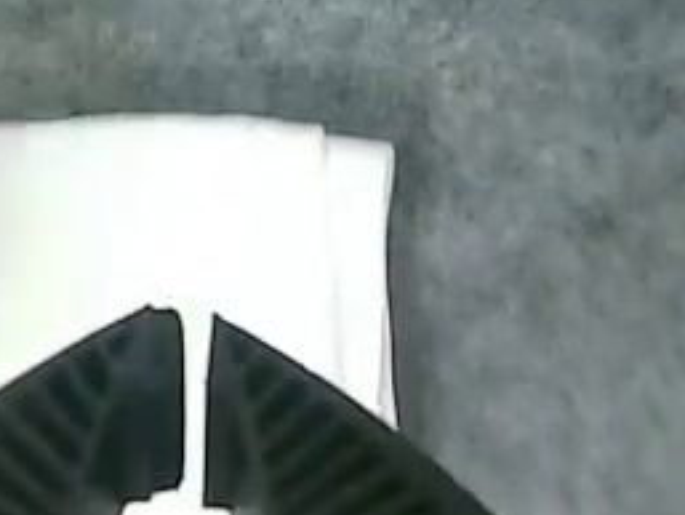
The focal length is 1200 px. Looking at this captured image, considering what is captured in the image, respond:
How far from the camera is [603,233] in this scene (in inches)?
8.89

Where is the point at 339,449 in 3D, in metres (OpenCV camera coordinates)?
(0.000, 0.017, 0.112)

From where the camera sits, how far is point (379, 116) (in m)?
0.227

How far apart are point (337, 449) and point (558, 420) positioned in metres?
0.125

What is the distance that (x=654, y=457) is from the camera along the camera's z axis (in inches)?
9.02

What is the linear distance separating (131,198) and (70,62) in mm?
29

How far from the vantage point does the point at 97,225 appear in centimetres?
23.1

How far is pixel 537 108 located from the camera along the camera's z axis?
0.225 m

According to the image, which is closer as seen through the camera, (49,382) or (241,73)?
(49,382)

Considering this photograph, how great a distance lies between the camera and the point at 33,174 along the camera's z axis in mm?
232

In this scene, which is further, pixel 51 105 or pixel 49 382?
pixel 51 105

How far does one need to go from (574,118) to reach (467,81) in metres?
0.021

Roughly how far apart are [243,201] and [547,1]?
6.8 centimetres

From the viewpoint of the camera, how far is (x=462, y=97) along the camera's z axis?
226 millimetres

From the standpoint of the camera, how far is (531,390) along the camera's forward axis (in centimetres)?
23.0

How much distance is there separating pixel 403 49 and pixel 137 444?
12.4 cm

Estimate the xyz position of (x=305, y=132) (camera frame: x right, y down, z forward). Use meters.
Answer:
(-0.007, -0.024, 0.227)

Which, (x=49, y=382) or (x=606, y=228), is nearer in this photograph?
(x=49, y=382)

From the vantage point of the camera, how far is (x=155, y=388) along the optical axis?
0.401 ft

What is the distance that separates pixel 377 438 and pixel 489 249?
0.119m

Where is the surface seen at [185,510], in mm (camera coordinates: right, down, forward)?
(-29, 47, 227)
